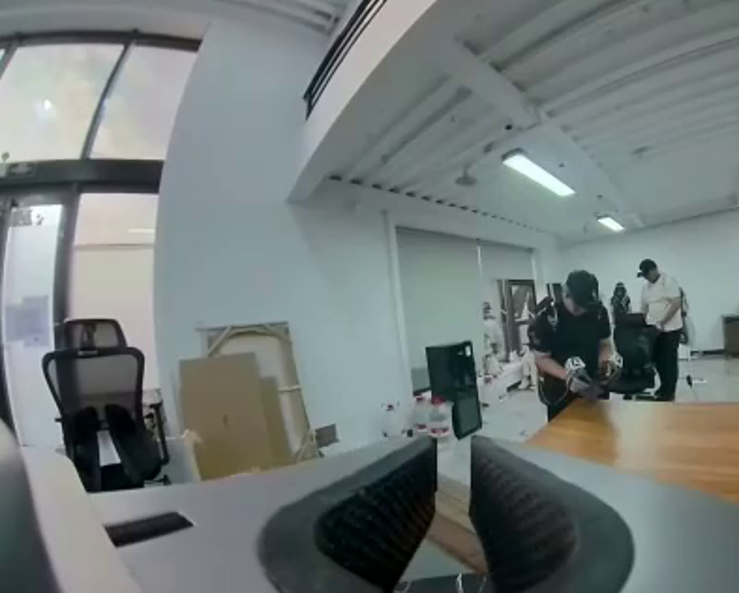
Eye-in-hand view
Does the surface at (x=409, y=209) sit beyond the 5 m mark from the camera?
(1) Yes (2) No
(2)
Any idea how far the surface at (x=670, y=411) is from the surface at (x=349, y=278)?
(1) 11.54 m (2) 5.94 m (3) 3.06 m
(3)
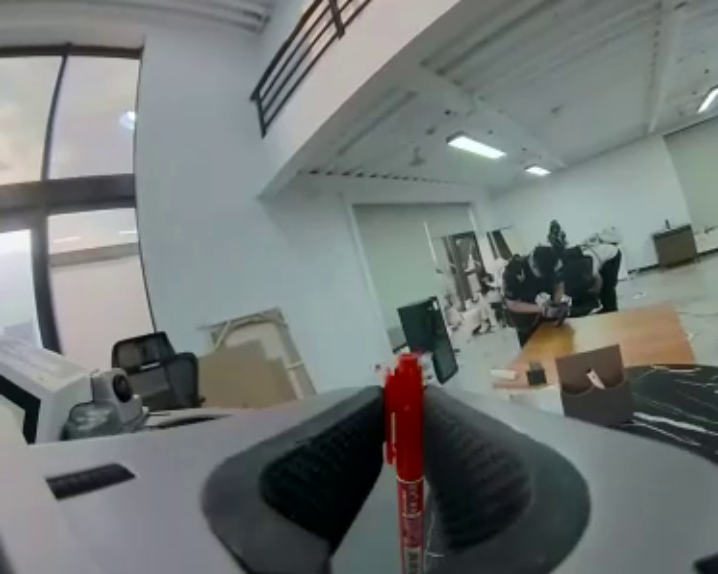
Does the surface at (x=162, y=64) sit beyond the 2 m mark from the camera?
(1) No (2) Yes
(2)
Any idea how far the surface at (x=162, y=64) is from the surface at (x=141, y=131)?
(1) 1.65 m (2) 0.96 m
(2)
